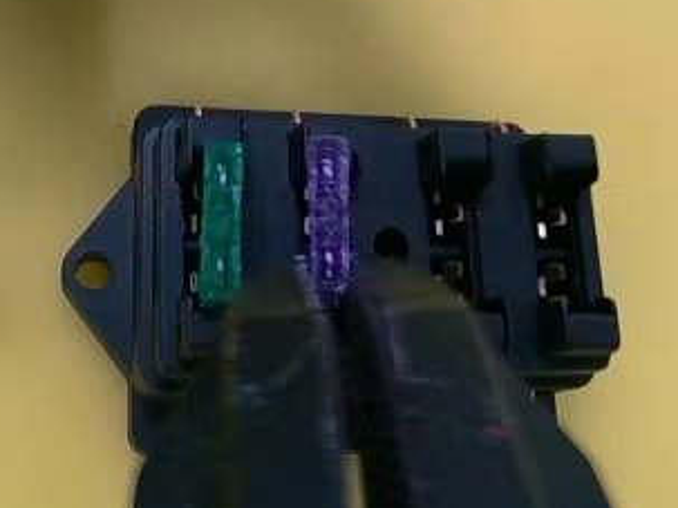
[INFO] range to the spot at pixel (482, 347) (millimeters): 78
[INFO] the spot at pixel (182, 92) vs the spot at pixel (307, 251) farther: spot at pixel (182, 92)
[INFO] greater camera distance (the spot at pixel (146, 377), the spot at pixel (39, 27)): spot at pixel (39, 27)
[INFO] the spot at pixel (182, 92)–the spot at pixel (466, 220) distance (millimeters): 52
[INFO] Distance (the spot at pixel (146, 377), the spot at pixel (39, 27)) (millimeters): 63
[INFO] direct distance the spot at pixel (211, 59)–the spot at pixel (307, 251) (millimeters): 47
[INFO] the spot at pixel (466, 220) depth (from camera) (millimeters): 133
